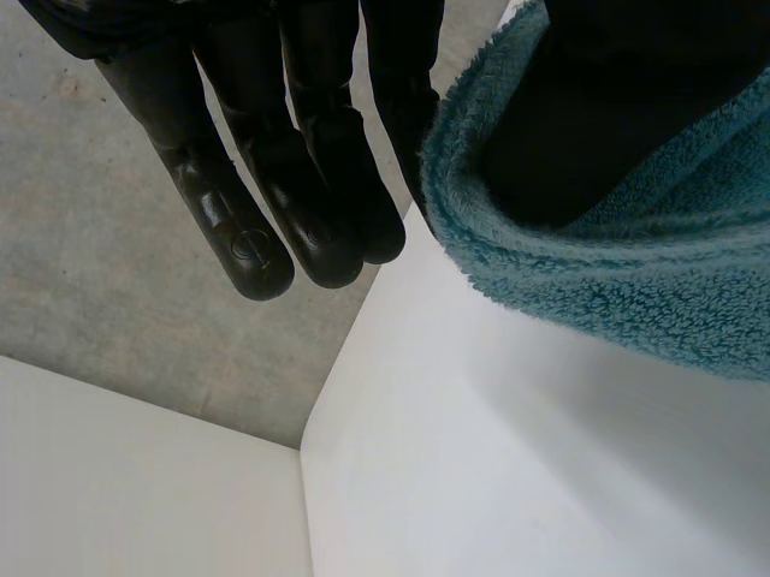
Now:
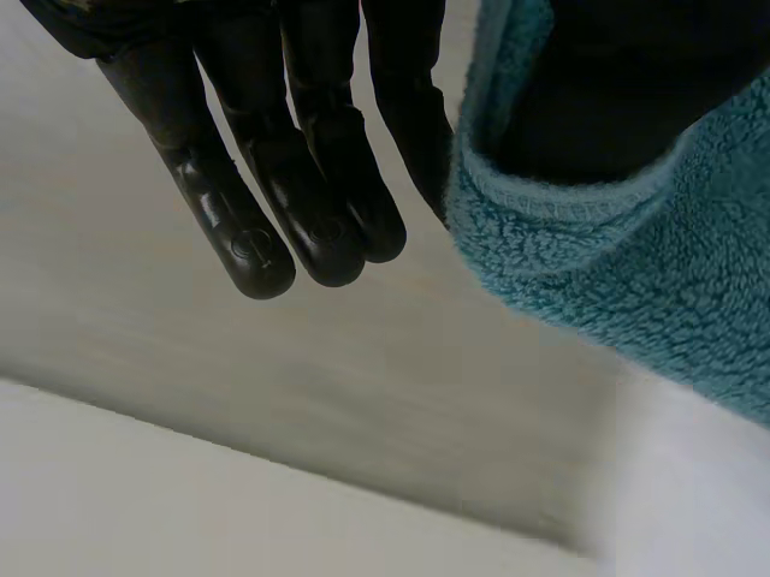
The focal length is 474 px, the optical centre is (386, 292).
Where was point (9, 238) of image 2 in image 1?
out of view
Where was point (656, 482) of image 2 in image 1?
[355, 388]
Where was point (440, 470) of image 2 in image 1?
[188, 379]
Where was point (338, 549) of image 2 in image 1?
[42, 435]
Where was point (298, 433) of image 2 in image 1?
[35, 330]
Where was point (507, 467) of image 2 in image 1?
[254, 380]
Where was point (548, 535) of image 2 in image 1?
[285, 444]
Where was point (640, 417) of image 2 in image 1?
[362, 338]
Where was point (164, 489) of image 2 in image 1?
out of view
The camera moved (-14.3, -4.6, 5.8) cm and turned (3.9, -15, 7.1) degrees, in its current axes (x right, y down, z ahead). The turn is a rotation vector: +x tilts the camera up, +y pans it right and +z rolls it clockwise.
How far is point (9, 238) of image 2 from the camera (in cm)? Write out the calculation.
Match in image 1: out of view, so can't triangulate
Estimated depth ≈ 55.0 cm
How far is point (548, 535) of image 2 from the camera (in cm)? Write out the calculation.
Match in image 1: (285, 444)
Lens distortion: small
With the camera's turn undone = (285, 444) rotated by (-3.9, 15, -7.1) degrees = (431, 482)
Disparity in x = 431 - 548 = -117 px
Pixels from centre = 431 - 386 = 45 px
Depth = (focal length · move right - pixels from centre · move ahead) / disparity = (474 · (-14.3) - 45 · 5.8) / (-117) = (-6778.2 - 261) / (-117) = -7039.2 / (-117) = 60.2 cm
